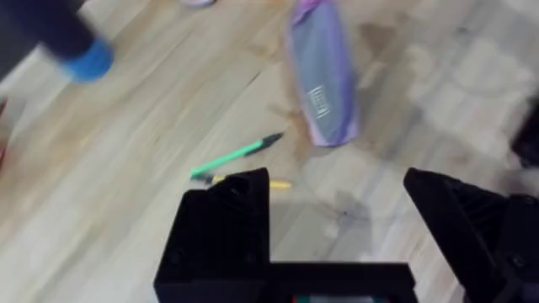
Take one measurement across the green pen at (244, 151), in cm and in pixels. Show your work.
Physical size ≈ 14.7 cm
Endpoints: (191, 175), (282, 135)
Apparent size = √((282 - 191)² + (175 - 135)²) = 99 px
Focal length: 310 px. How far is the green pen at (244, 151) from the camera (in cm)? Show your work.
Depth = focal length · physical size / apparent size = 310 · 14.7 / 99 = 46.0 cm
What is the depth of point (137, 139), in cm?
46.7
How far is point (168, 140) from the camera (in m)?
0.466
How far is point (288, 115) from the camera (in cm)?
47.7
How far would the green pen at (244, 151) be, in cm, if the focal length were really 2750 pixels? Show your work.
Depth = focal length · physical size / apparent size = 2750 · 14.7 / 99 = 408.3 cm
